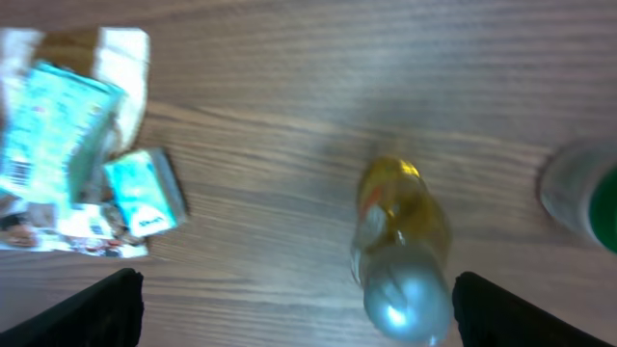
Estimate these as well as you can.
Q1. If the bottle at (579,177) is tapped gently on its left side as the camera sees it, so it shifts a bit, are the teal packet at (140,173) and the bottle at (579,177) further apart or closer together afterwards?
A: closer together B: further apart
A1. B: further apart

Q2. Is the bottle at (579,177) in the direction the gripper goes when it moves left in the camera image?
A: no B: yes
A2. A: no

